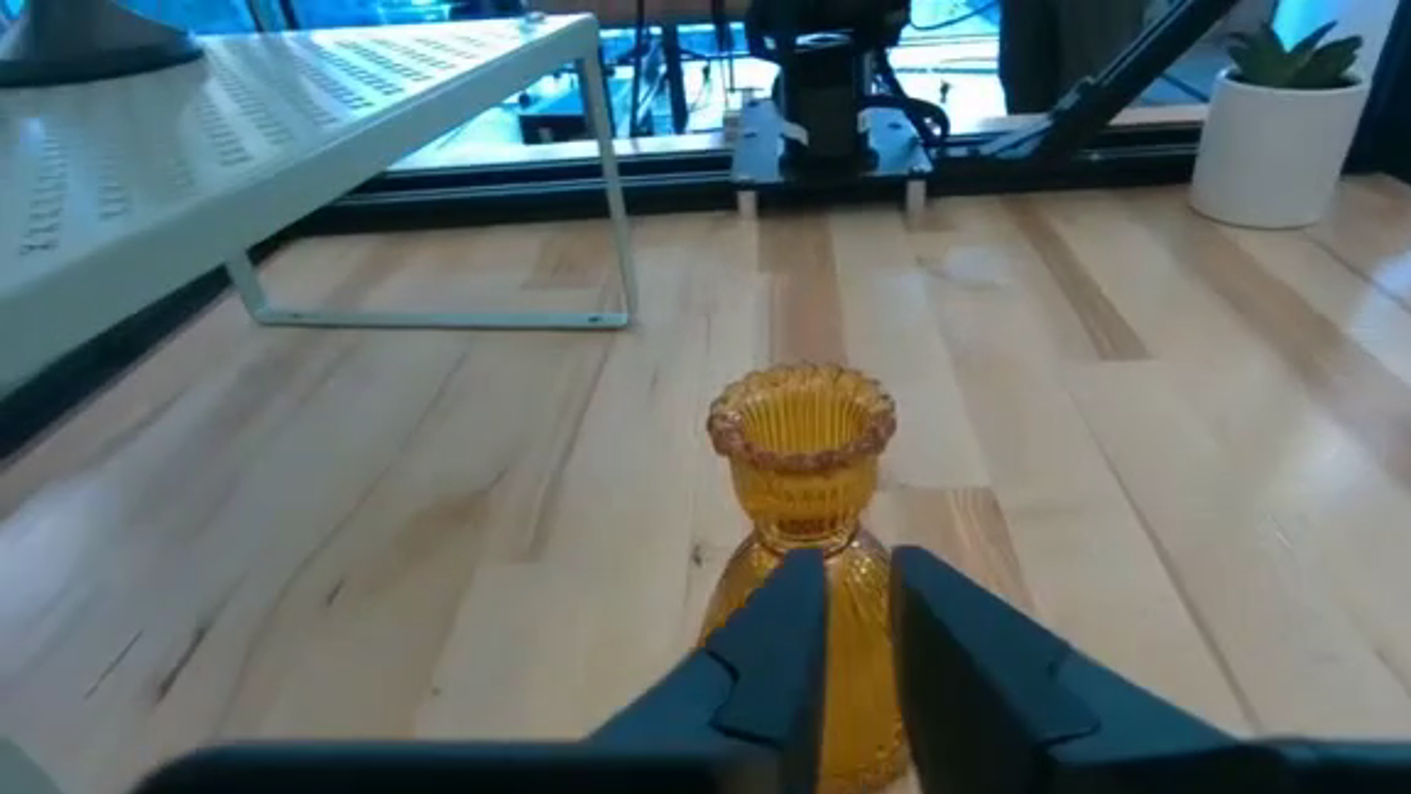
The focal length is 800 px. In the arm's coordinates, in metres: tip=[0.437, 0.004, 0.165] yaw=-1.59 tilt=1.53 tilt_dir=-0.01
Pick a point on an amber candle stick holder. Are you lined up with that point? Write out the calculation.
Amber candle stick holder: at (802, 420)
Where the gripper would land if lowered vertically: below the picture
Gap right in the picture ≈ -0.008 m
Gap up in the picture ≈ 0.066 m
Picture right, in the arm's axes = (cos(yaw), sin(yaw)) = (cos(-1.59), sin(-1.59)) = (-0.019, -1.000)
Picture up, in the arm's axes = (-sin(yaw), cos(yaw)) = (1.000, -0.019)
Move = gap right × picture right + gap up × picture up = -0.008 × (-0.019, -1.000) + 0.066 × (1.000, -0.019) = (0.066, 0.007) m
New position = tip + move = (0.437, 0.004) + (0.066, 0.007) = (0.503, 0.011) m
Length of the move = √(0.066² + 0.007²) = 0.066 m
Lined up (within 0.02 m)? 0.066 ≥ 0.02, so no
